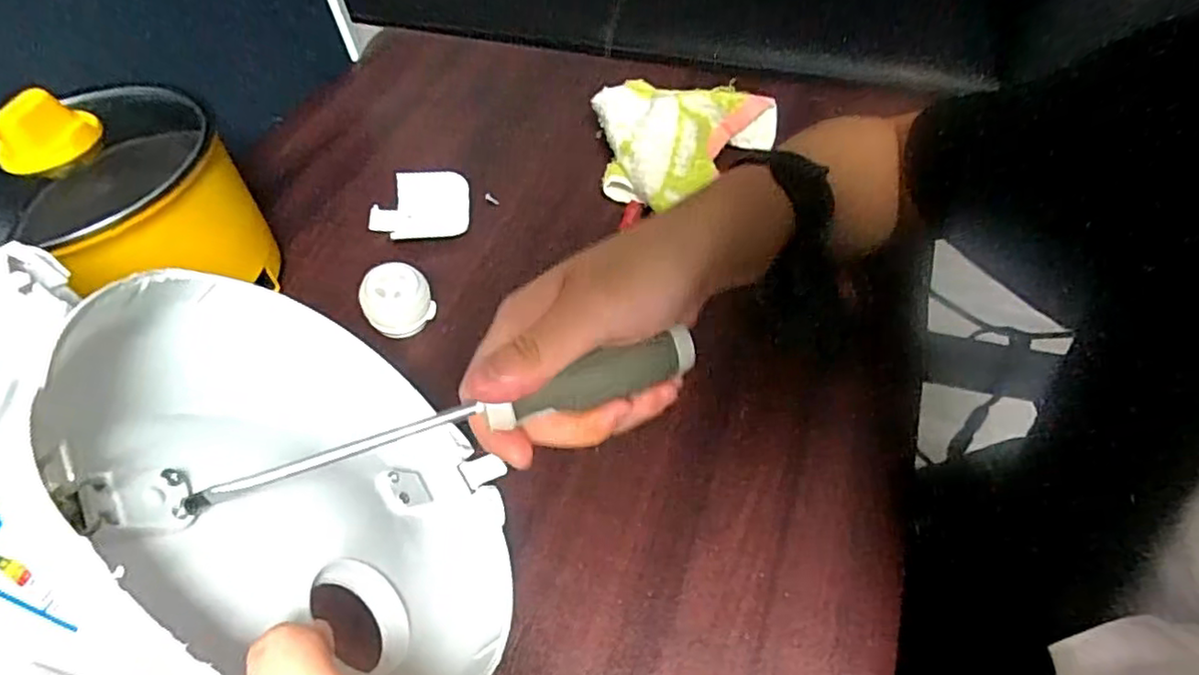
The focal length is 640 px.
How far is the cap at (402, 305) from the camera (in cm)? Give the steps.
Edge pixels: (358, 302), (435, 302)
True span ≈ 5.4 cm
Span in pixels = 435 − 358 = 77 px
Distance from the camera = focal length × true span ÷ span in pixels = 640 × 5.4 ÷ 77 = 44.9 cm
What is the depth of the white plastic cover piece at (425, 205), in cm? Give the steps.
Edge pixels: (369, 209), (470, 207)
True span ≈ 8.3 cm
Span in pixels = √((470 − 369)² + (209 − 207)²) = 101 px
Distance from the camera = focal length × true span ÷ span in pixels = 640 × 8.3 ÷ 101 = 52.6 cm
